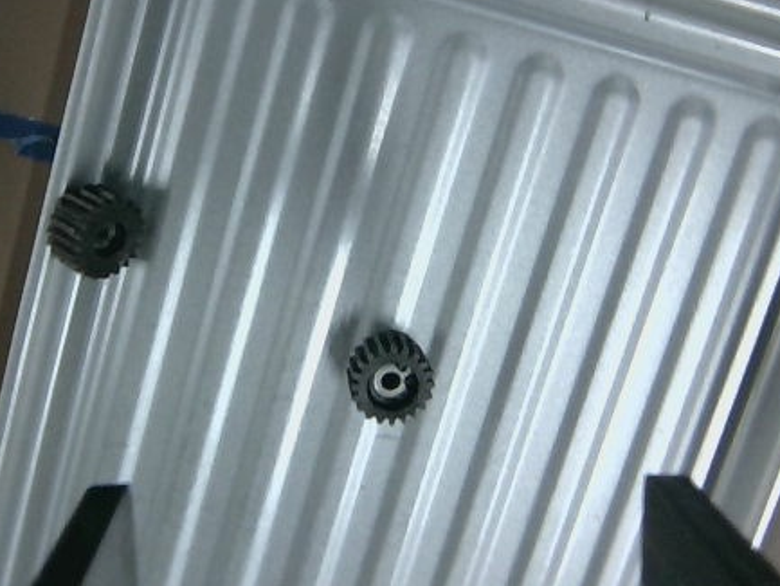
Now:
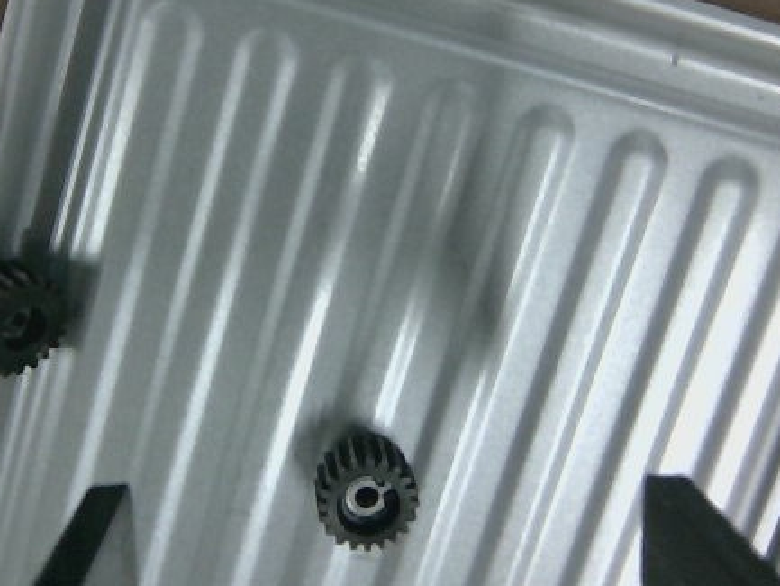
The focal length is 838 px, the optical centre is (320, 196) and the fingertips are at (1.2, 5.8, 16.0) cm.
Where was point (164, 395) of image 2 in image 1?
[221, 300]
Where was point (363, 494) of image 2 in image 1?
[387, 378]
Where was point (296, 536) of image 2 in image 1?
[331, 417]
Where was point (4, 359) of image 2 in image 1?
[94, 264]
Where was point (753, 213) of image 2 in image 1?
[711, 144]
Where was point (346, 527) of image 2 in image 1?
[374, 405]
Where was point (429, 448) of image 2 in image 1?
[442, 341]
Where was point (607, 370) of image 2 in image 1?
[590, 276]
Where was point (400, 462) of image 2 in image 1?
[418, 352]
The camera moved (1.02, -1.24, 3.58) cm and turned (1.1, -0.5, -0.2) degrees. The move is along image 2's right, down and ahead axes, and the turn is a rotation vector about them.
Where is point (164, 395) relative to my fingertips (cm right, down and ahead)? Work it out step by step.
Same point in image 1: (221, 300)
Lens distortion: small
Corrected for the turn = (221, 300) rotated by (-1.1, 0.5, 0.2) degrees = (228, 316)
Disparity in y = 316 − 395 = -79 px
Pixels from centre = 316 − 196 = 120 px
Depth = (focal length × move down − pixels from centre × move ahead) / disparity = (838 × (-1.24) − 120 × 3.58) / (-79) = (-1039.12 − 429.6) / (-79) = -1468.72 / (-79) = 18.6 cm
Right of the camera = (x − centre x) × depth / focal length = (164 − 320) × 18.6 / 838 = -3.5 cm
Down from the camera = (y − centre y) × depth / focal length = (395 − 196) × 18.6 / 838 = 4.4 cm
Offset = (right, down, depth) − fingertips = (-3.5, 4.4, 18.6) − (1.2, 5.8, 16.0) = (-4.7, -1.4, 2.6) cm
Between the fingers? no
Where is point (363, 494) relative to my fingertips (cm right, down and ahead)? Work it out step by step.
Same point in image 1: (387, 378)
Lens distortion: small
Corrected for the turn = (387, 378) rotated by (-1.1, 0.5, 0.2) degrees = (394, 395)
Disparity in y = 395 − 494 = -99 px
Pixels from centre = 395 − 196 = 199 px
Depth = (focal length × move down − pixels from centre × move ahead) / disparity = (838 × (-1.24) − 199 × 3.58) / (-99) = (-1039.12 − 712.42) / (-99) = -1751.54 / (-99) = 17.7 cm
Right of the camera = (x − centre x) × depth / focal length = (363 − 320) × 17.7 / 838 = 0.9 cm
Down from the camera = (y − centre y) × depth / focal length = (494 − 196) × 17.7 / 838 = 6.3 cm
Offset = (right, down, depth) − fingertips = (0.9, 6.3, 17.7) − (1.2, 5.8, 16.0) = (-0.3, 0.5, 1.7) cm
Between the fingers? no
